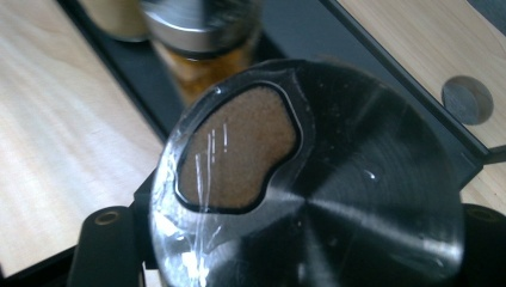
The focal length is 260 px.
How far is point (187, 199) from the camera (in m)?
0.067
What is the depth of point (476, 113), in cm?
25.0
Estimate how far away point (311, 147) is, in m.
0.070
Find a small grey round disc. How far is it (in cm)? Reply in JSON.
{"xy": [467, 101], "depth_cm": 25.3}
